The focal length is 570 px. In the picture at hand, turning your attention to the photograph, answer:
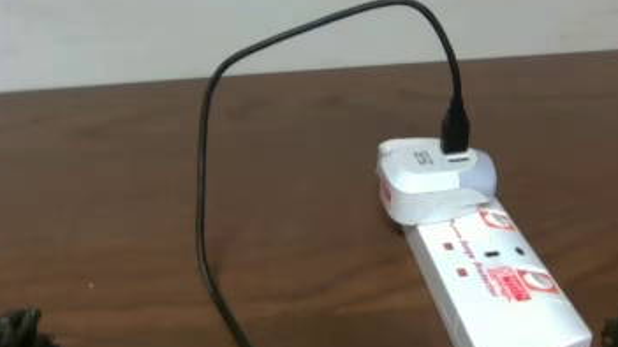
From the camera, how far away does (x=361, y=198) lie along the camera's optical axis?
414 mm

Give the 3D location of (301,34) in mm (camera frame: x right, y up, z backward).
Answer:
(-7, 148, -602)

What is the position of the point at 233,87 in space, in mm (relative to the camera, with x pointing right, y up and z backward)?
(-78, 89, -588)

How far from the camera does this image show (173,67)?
23.68 inches

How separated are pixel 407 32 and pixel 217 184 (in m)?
0.297

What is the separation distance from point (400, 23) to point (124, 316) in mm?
423

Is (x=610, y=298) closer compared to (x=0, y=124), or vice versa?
(x=610, y=298)

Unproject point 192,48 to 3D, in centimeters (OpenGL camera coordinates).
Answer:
(-12.1, 13.1, -59.4)

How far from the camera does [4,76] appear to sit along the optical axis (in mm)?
582

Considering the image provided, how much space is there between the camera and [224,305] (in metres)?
0.330

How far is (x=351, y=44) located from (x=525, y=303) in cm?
38.8

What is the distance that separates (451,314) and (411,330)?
2.4 cm

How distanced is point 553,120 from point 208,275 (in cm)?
33.5

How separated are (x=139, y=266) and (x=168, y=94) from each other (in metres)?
0.262

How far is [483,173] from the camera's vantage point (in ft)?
1.149

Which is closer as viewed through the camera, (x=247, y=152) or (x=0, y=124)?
(x=247, y=152)

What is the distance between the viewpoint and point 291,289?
1.114 feet

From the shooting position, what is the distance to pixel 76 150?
0.489 m

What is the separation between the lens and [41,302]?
34.1 centimetres

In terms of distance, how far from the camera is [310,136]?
49.4cm

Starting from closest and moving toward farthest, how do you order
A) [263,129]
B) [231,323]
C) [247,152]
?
[231,323]
[247,152]
[263,129]

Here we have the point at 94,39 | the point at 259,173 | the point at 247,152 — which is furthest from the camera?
the point at 94,39

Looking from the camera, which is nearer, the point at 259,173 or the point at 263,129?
the point at 259,173
